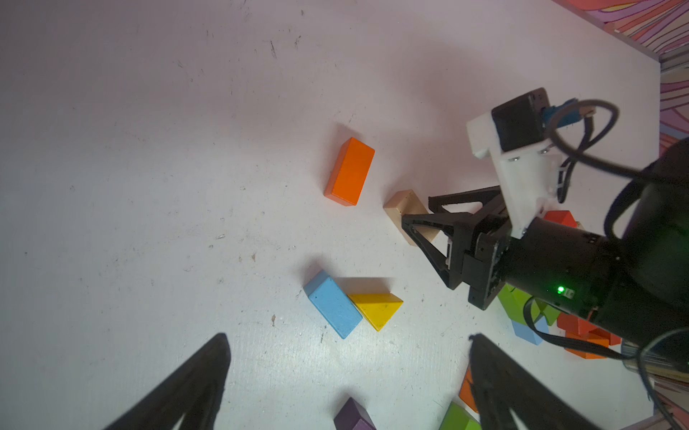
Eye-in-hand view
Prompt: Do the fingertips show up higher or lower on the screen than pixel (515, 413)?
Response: The fingertips are higher in the camera image.

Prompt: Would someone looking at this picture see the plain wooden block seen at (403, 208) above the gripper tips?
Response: Yes.

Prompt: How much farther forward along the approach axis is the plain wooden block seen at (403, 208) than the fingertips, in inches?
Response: Roughly 6.9 inches ahead of the tips.

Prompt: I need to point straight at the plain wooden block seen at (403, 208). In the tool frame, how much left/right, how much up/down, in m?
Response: You'd move 0.063 meters to the right and 0.029 meters down.

